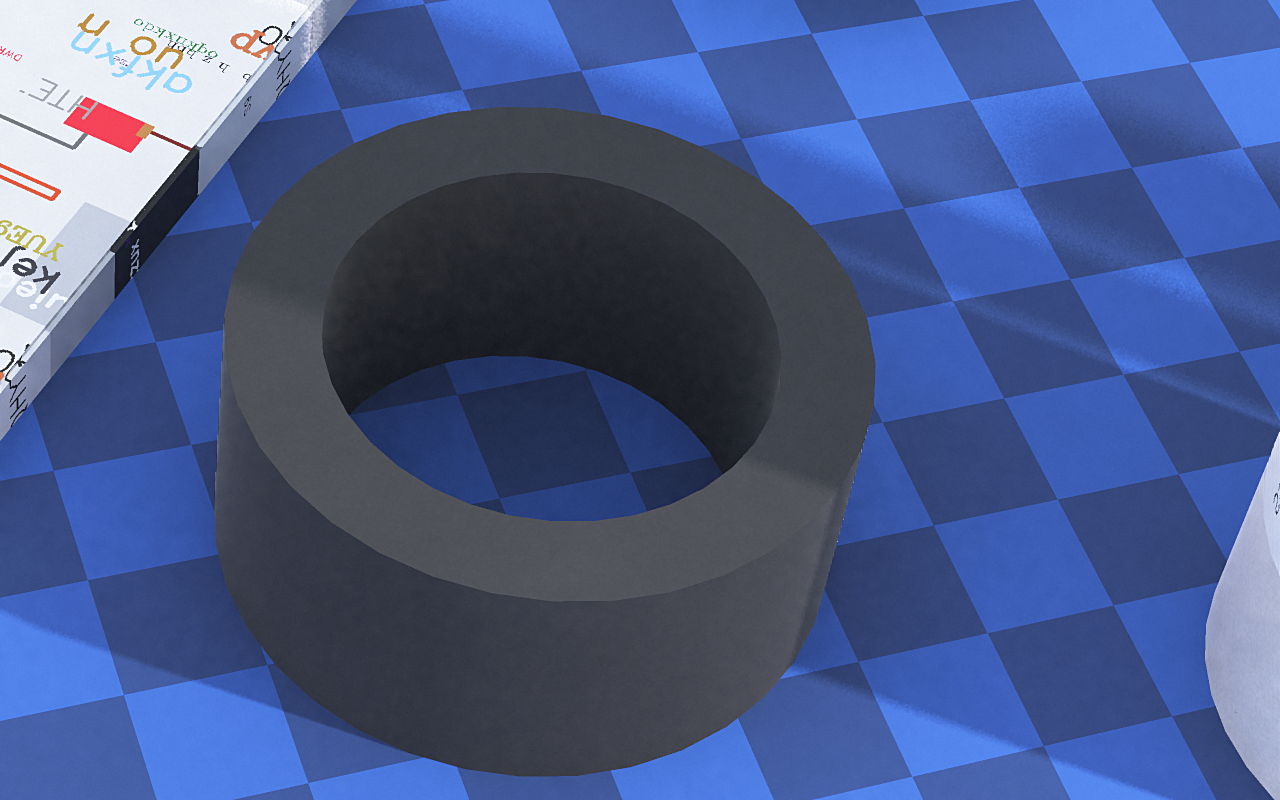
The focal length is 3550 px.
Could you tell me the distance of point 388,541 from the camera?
1.811 feet

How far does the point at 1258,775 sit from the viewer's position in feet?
1.976

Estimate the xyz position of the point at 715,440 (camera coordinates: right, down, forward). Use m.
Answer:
(0.013, 0.007, 0.631)

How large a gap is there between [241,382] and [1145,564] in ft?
0.553

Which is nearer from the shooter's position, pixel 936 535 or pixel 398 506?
pixel 398 506

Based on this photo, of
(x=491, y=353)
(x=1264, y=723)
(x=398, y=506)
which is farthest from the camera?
(x=491, y=353)

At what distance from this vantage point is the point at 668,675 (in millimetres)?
572

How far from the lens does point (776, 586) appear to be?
22.52 inches

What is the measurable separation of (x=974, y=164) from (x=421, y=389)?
0.412 ft

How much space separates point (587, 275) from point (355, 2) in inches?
4.05

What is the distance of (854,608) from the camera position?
24.26 inches

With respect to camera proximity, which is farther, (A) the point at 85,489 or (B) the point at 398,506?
(A) the point at 85,489

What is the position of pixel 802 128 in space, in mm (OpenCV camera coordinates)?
(32, -53, 691)

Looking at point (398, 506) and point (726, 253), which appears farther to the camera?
point (726, 253)

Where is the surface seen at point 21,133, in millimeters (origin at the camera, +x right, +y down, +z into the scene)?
(-112, -48, 646)

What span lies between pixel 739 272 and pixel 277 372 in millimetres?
83

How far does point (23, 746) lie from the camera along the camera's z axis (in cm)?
57.6

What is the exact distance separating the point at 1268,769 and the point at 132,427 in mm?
205

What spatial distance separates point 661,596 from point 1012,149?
0.177 m

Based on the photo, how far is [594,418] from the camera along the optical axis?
0.637 m

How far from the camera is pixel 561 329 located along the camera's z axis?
638mm

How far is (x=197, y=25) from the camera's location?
66.9cm

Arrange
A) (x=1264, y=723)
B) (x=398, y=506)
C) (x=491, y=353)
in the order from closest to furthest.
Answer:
(x=398, y=506) < (x=1264, y=723) < (x=491, y=353)
